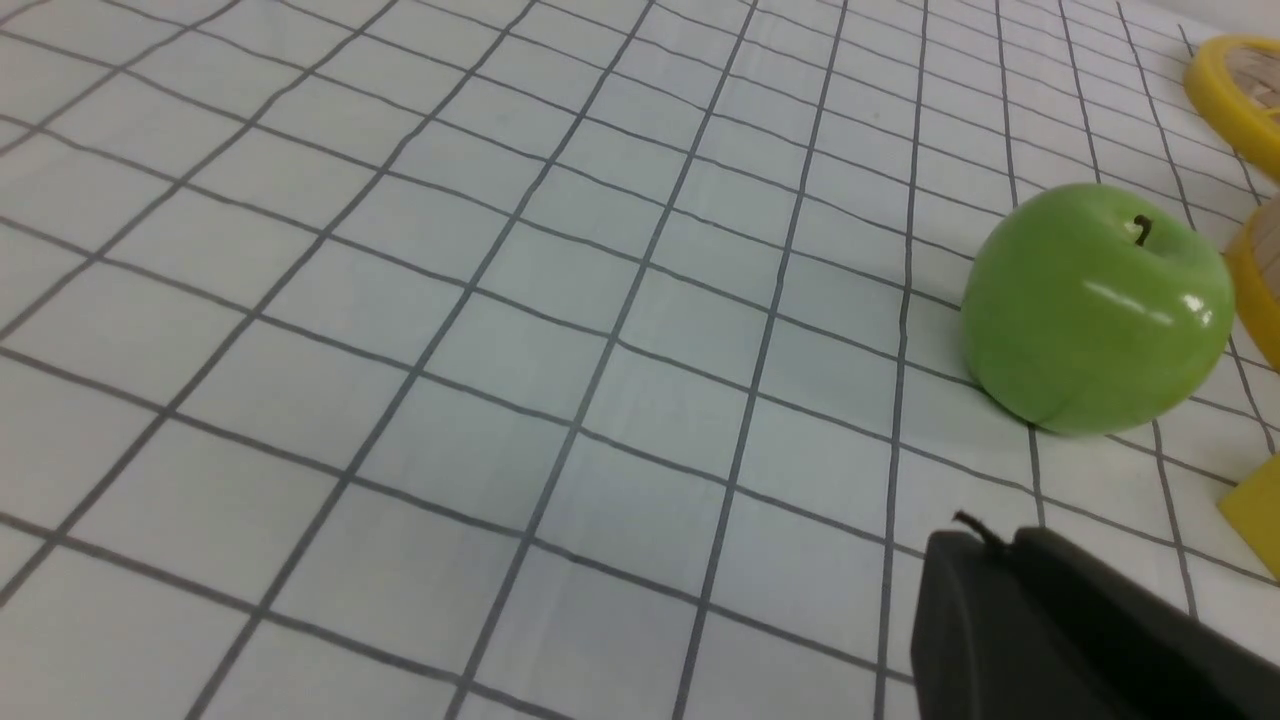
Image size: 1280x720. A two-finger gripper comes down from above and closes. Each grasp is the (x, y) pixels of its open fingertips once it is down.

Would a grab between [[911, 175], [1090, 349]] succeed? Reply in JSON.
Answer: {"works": false, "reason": "finger_hits_object"}

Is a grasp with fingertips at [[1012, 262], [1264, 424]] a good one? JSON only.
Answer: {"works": false, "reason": "finger_hits_object"}

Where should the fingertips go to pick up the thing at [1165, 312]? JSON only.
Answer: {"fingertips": [[971, 234], [1213, 397]]}

